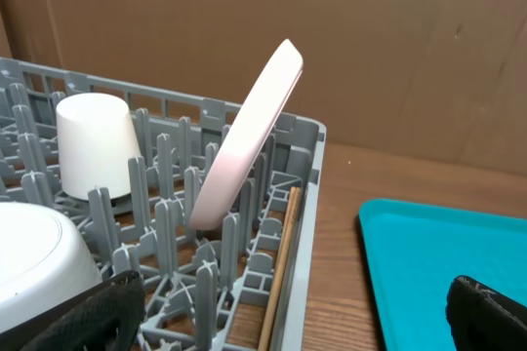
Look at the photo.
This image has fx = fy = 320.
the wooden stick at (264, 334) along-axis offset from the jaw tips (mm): 82
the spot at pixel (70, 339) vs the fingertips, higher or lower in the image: lower
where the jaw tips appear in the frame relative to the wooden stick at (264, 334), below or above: above
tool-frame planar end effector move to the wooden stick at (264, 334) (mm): 23 to the left / 129 down
